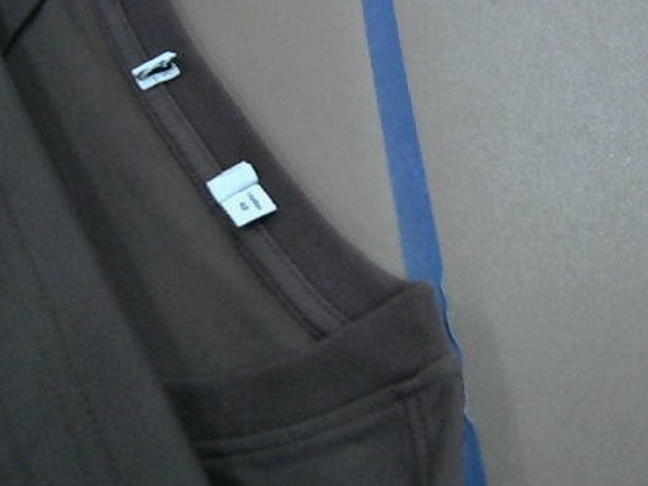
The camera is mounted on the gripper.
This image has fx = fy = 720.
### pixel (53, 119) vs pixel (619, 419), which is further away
Pixel (53, 119).

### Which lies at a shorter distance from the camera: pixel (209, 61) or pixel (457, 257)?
Pixel (457, 257).

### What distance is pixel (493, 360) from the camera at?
Approximately 18.1cm.

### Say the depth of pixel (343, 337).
Approximately 18.4cm.

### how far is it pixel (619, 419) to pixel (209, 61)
Approximately 15.8cm.

